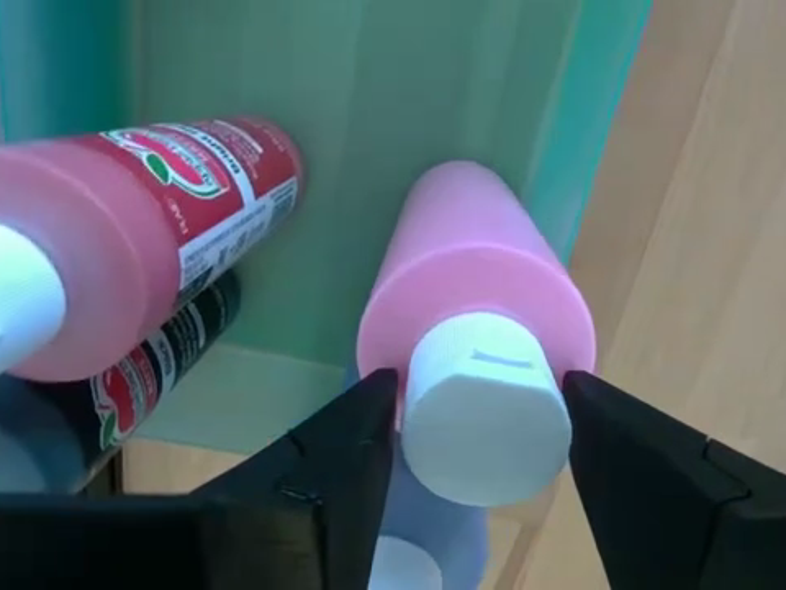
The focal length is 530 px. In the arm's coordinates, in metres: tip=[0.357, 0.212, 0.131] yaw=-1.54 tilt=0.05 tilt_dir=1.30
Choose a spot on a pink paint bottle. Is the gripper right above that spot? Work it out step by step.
Pink paint bottle: pixel (477, 318)
Going straight down, the gripper lands at: (477, 392)
Error right in the picture ≈ -0.001 m
Error up in the picture ≈ 0.016 m
Picture right, in the arm's axes = (cos(yaw), sin(yaw)) = (cos(-1.54), sin(-1.54)) = (0.031, -1.000)
Picture up, in the arm's axes = (-sin(yaw), cos(yaw)) = (1.000, 0.031)
Move = error right * picture right + error up * picture up = -0.001 * (0.031, -1.000) + 0.016 * (1.000, 0.031) = (0.016, 0.001) m
Goal = tip + move = (0.357, 0.212) + (0.016, 0.001) = (0.373, 0.213) m
Distance to move = sqrt(0.016^2 + 0.001^2) = 0.016 m
Lined up (within 0.02 m)? 0.016 < 0.02, so yes
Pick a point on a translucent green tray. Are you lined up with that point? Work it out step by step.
Translucent green tray: pixel (403, 84)
Going straight down, the gripper lands at: (477, 392)
Error right in the picture ≈ -0.027 m
Error up in the picture ≈ 0.066 m
Picture right, in the arm's axes = (cos(yaw), sin(yaw)) = (cos(-1.54), sin(-1.54)) = (0.031, -1.000)
Picture up, in the arm's axes = (-sin(yaw), cos(yaw)) = (1.000, 0.031)
Move = error right * picture right + error up * picture up = -0.027 * (0.031, -1.000) + 0.066 * (1.000, 0.031) = (0.065, 0.029) m
Goal = tip + move = (0.357, 0.212) + (0.065, 0.029) = (0.422, 0.241) m
Distance to move = sqrt(0.065^2 + 0.029^2) = 0.071 m
Lined up (within 0.02 m)? 0.071 >= 0.02, so no
